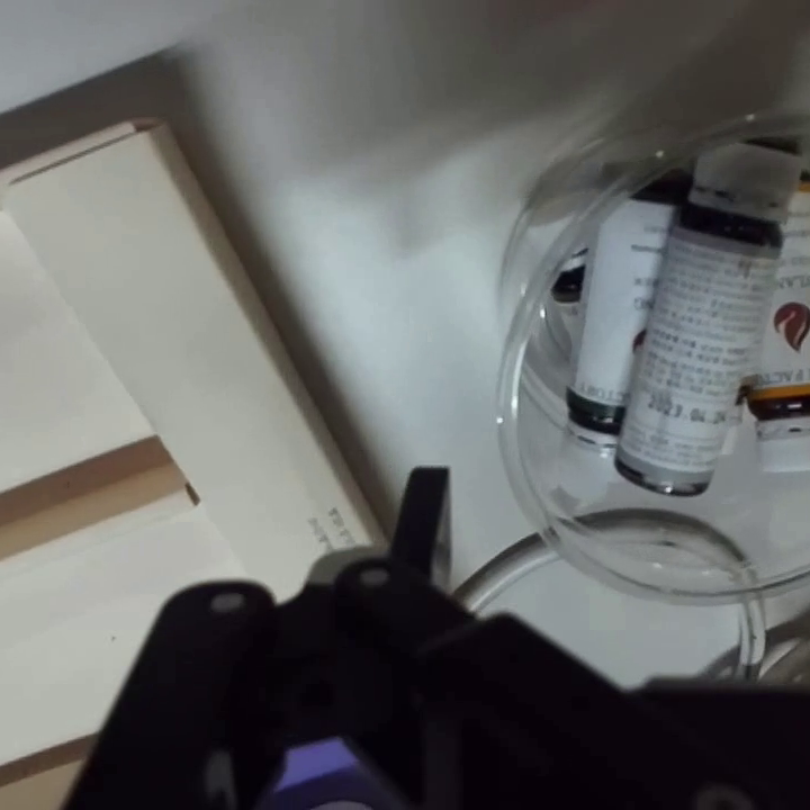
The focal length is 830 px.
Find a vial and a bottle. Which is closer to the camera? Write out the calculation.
Vial: at (725, 243), depth: about 17.6 cm
Bottle: at (790, 389), depth: about 21.5 cm
Comparison: 17.6 < 21.5
Answer: vial
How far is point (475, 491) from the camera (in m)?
0.268
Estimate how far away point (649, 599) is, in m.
0.296
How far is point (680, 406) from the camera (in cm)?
18.5
